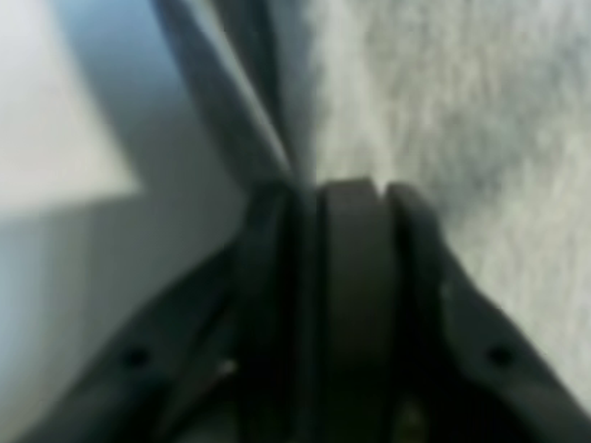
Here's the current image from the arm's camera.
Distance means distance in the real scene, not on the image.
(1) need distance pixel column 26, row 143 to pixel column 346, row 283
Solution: Approximately 0.051m.
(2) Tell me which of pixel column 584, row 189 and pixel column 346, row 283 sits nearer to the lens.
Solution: Pretty sure it's pixel column 346, row 283.
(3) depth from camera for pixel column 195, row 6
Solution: It's about 0.117m away.
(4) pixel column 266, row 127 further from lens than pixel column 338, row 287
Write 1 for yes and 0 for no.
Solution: 1
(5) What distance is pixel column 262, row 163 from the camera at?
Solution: Depth: 0.120m.
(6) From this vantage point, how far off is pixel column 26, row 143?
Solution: Close to 0.112m.
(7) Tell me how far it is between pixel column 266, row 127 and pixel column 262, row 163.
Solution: approx 0.005m
